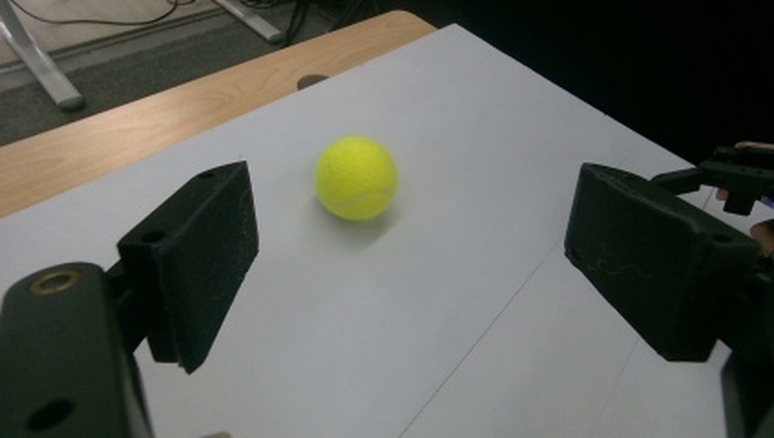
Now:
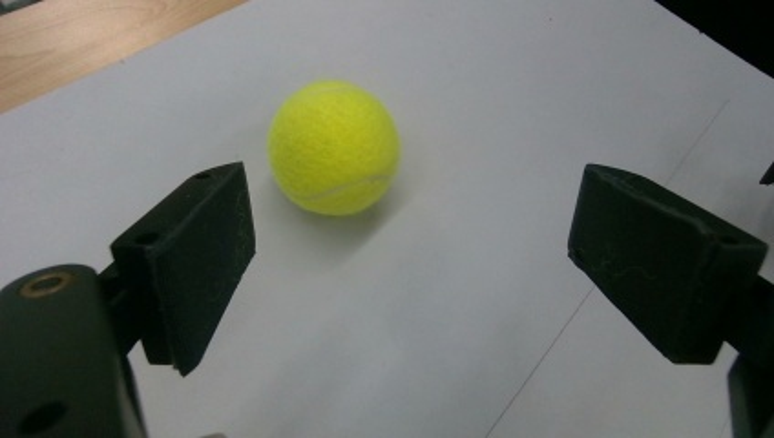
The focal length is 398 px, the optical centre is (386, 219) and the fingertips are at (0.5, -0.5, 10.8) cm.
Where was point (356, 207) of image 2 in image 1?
[372, 212]
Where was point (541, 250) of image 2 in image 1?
[519, 255]
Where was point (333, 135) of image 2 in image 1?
[359, 163]
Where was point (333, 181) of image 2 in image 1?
[357, 191]
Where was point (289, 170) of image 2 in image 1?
[330, 185]
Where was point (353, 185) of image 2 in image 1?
[370, 194]
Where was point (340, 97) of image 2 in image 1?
[363, 143]
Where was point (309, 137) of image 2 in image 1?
[344, 165]
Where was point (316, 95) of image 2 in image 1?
[348, 143]
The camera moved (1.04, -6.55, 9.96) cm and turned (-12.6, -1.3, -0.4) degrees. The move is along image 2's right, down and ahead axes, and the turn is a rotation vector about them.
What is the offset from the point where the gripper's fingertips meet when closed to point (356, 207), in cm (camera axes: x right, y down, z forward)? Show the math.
Match in image 1: (372, 212)
Lens distortion: small
Corrected for the turn = (372, 212) rotated by (12.6, 1.3, 0.4) degrees = (381, 123)
Shift in y = 123 - 207 = -84 px
Pixels from centre = 123 - 219 = -96 px
Depth = (focal length × move down - pixels from centre × move ahead) / shift = (398 × (-6.55) - (-96) × 9.96) / (-84) = (-2606.9 - (-956.16)) / (-84) = -1650.74 / (-84) = 19.7 cm
Right of the camera = (x - centre x) × depth / focal length = (356 - 386) × 19.7 / 398 = -1.5 cm
Down from the camera = (y - centre y) × depth / focal length = (207 - 219) × 19.7 / 398 = -0.6 cm
Offset = (right, down, depth) - fingertips = (-1.5, -0.6, 19.7) - (0.5, -0.5, 10.8) = (-2.0, -0.1, 8.9) cm
If I closed now, would that point be between the fingertips? no
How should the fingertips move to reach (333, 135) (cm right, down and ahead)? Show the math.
Match in image 1: (359, 163)
Lens distortion: small
Corrected for the turn = (359, 163) rotated by (12.6, 1.3, 0.4) degrees = (368, 69)
Shift in y = 69 - 135 = -66 px
Pixels from centre = 69 - 219 = -150 px
Depth = (focal length × move down - pixels from centre × move ahead) / shift = (398 × (-6.55) - (-150) × 9.96) / (-66) = (-2606.9 - (-1494)) / (-66) = -1112.9 / (-66) = 16.9 cm
Right of the camera = (x - centre x) × depth / focal length = (333 - 386) × 16.9 / 398 = -2.3 cm
Down from the camera = (y - centre y) × depth / focal length = (135 - 219) × 16.9 / 398 = -3.6 cm
Offset = (right, down, depth) - fingertips = (-2.3, -3.6, 16.9) - (0.5, -0.5, 10.8) = (-2.8, -3.1, 6.1) cm
If I closed now, would that point be between the fingertips? no
